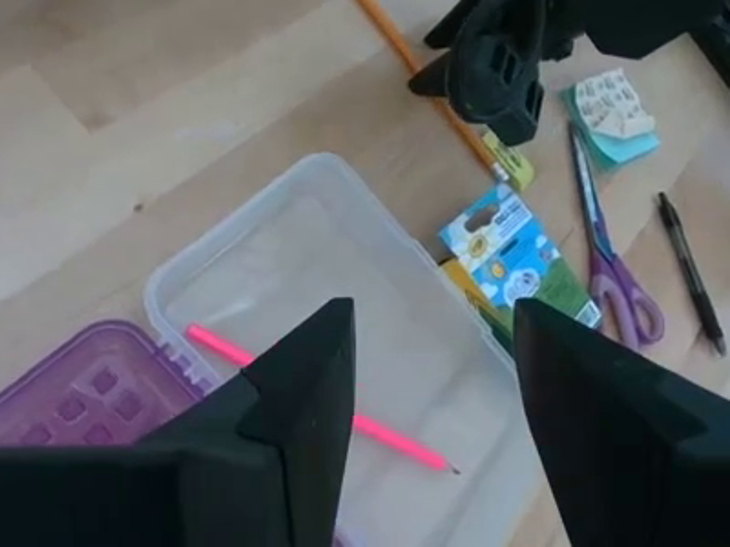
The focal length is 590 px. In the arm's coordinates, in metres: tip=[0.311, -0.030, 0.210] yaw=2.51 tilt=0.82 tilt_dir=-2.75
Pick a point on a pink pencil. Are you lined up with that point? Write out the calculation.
Pink pencil: pixel (219, 345)
Where the gripper would land if lowered vertically: (190, 387)
Offset right in the picture ≈ 0.010 m
Offset up in the picture ≈ 0.020 m
Picture right, in the arm's axes = (cos(yaw), sin(yaw)) = (cos(2.51), sin(2.51)) = (-0.807, 0.590)
Picture up, in the arm's axes = (-sin(yaw), cos(yaw)) = (-0.590, -0.807)
Move = offset right × picture right + offset up × picture up = 0.010 × (-0.807, 0.590) + 0.020 × (-0.590, -0.807) = (-0.020, -0.010) m
New position = tip + move = (0.311, -0.030) + (-0.020, -0.010) = (0.291, -0.040) m
Distance to move = √((-0.020)² + (-0.010)²) = 0.022 m
Lined up (within 0.02 m)? 0.022 ≥ 0.02, so no
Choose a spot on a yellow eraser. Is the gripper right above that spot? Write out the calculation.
Yellow eraser: pixel (519, 170)
Where the gripper would land if lowered vertically: (190, 387)
Offset right in the picture ≈ 0.212 m
Offset up in the picture ≈ 0.157 m
Picture right, in the arm's axes = (cos(yaw), sin(yaw)) = (cos(2.51), sin(2.51)) = (-0.807, 0.590)
Picture up, in the arm's axes = (-sin(yaw), cos(yaw)) = (-0.590, -0.807)
Move = offset right × picture right + offset up × picture up = 0.212 × (-0.807, 0.590) + 0.157 × (-0.590, -0.807) = (-0.264, -0.002) m
New position = tip + move = (0.311, -0.030) + (-0.264, -0.002) = (0.047, -0.032) m
Distance to move = √((-0.264)² + (-0.002)²) = 0.264 m
Lined up (within 0.02 m)? 0.264 ≥ 0.02, so no
